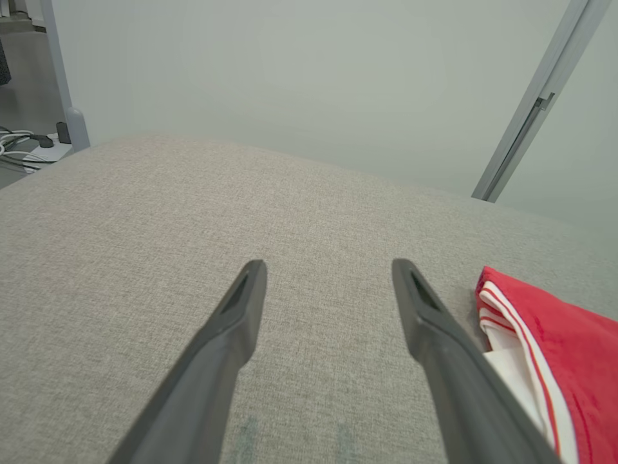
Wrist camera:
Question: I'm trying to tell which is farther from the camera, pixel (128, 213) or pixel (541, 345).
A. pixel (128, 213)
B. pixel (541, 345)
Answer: A. pixel (128, 213)

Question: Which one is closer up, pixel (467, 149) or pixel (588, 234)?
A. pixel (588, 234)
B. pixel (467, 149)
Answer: A. pixel (588, 234)

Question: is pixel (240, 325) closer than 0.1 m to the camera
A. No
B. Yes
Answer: B. Yes

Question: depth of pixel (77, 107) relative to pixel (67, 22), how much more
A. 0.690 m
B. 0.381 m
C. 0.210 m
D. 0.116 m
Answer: D. 0.116 m

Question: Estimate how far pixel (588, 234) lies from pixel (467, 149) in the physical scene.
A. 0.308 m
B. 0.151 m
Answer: A. 0.308 m

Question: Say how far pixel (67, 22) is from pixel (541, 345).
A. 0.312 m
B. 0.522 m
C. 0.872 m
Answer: C. 0.872 m

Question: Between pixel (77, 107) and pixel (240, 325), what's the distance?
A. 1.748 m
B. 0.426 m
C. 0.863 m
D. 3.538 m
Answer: C. 0.863 m

